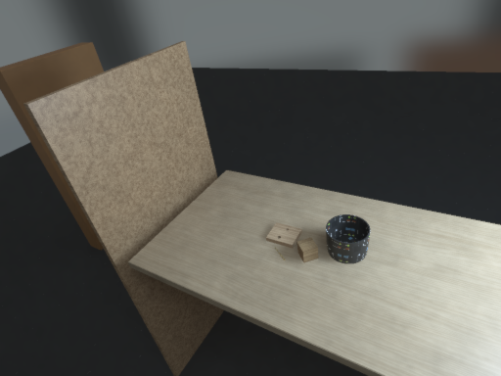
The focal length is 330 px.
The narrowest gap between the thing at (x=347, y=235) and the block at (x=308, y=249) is 3.3 cm.
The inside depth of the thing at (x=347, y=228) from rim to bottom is 8.5 cm.
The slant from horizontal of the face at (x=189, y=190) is 90 deg.
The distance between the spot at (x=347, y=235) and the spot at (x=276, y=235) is 22.9 cm.
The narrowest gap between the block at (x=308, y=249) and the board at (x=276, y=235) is 2.4 cm.
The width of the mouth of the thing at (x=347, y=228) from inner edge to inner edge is 11.9 cm.
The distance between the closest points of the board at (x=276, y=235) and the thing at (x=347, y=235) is 9.7 cm.
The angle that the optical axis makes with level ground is 34 deg.
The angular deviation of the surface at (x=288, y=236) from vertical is 90 deg.
